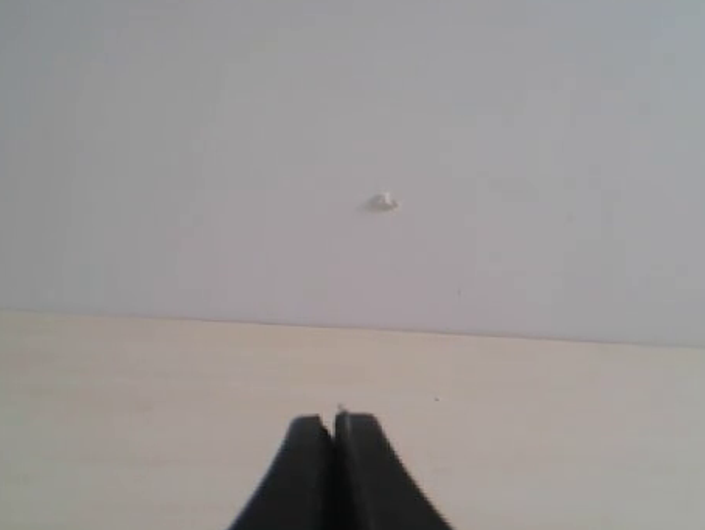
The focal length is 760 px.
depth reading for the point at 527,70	21.7 inches.
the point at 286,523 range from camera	3.3 inches.
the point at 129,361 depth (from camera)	21.5 inches.
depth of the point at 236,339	23.4 inches.
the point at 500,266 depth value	24.4 inches.
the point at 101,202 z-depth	22.3 inches.
